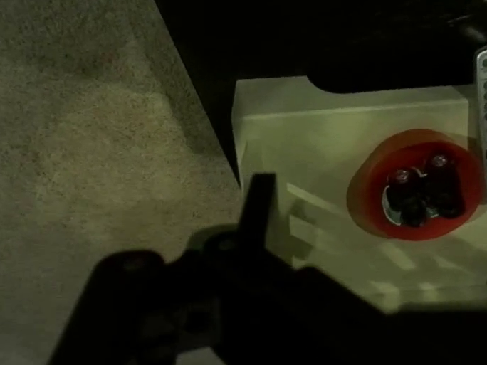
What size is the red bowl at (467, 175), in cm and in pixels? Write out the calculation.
Real size ~ 12.1 cm
Opposite edges: (386, 236), (451, 139)
Size in pixels = sqrt((451 - 386)**2 + (236 - 139)**2) = 117 px
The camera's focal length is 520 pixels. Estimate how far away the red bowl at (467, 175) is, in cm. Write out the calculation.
Distance = focal length * real size / size in pixels = 520 * 12.1 / 117 = 53.8 cm
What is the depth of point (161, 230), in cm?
119.7
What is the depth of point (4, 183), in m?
1.100
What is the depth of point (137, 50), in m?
0.983
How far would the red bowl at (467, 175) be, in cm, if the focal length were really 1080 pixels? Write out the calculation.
Distance = focal length * real size / size in pixels = 1080 * 12.1 / 117 = 111.7 cm
